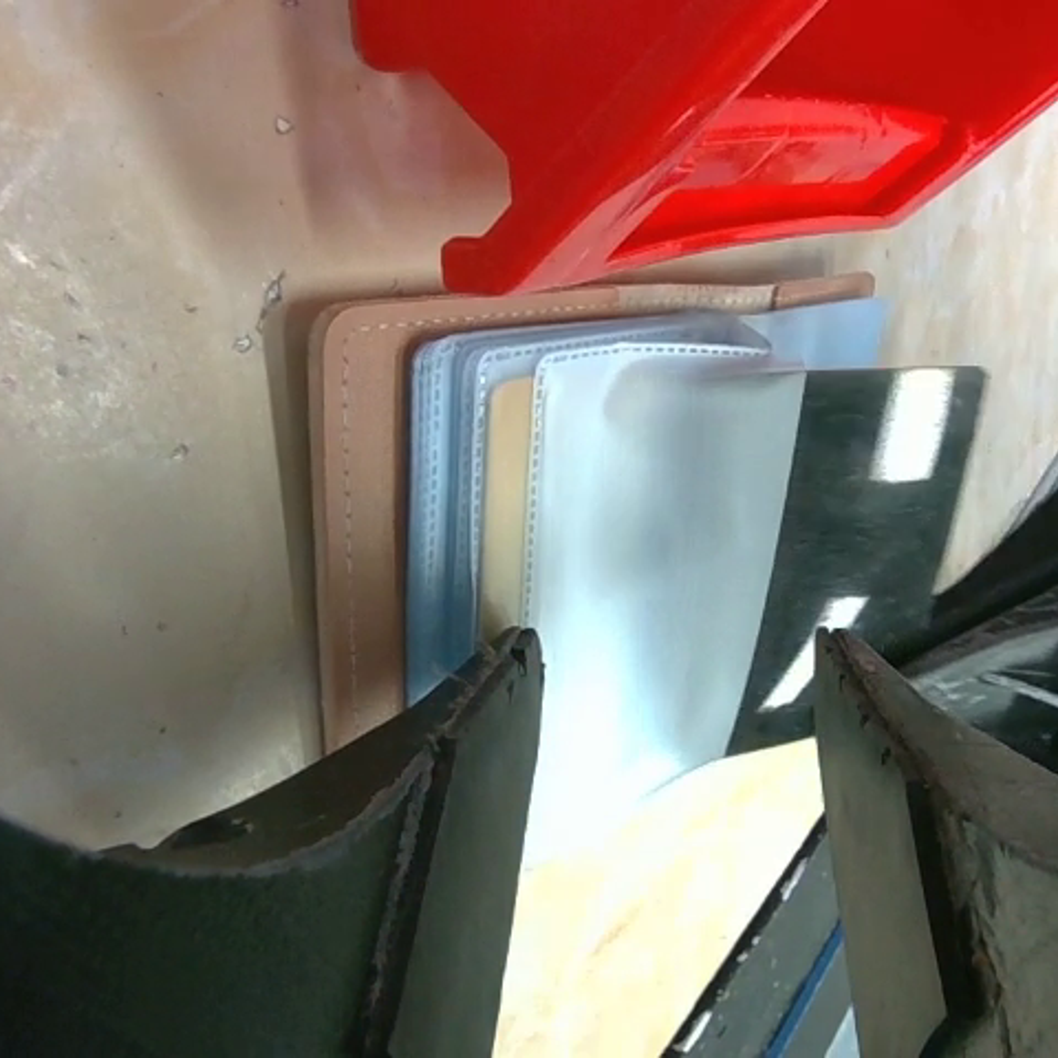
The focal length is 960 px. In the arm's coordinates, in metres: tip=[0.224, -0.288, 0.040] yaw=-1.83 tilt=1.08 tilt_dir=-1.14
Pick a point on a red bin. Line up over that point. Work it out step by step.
Red bin: pixel (706, 122)
Where the gripper would land: (569, 624)
Error right in the image ≈ -0.031 m (as if seen from straight overhead; perspective puts the point's pixel right of the landing spot)
Error up in the image ≈ 0.073 m
Image right, in the arm's axes = (cos(yaw), sin(yaw)) = (cos(-1.83), sin(-1.83)) = (-0.256, -0.967)
Image up, in the arm's axes = (-sin(yaw), cos(yaw)) = (0.967, -0.256)
Move = error right × image right + error up × image up = -0.031 × (-0.256, -0.967) + 0.073 × (0.967, -0.256) = (0.079, 0.011) m
Goal = tip + move = (0.224, -0.288) + (0.079, 0.011) = (0.303, -0.277) m
Distance to move = √(0.079² + 0.011²) = 0.080 m
Lined up before the move (within 0.02 m)? 0.080 ≥ 0.02, so no
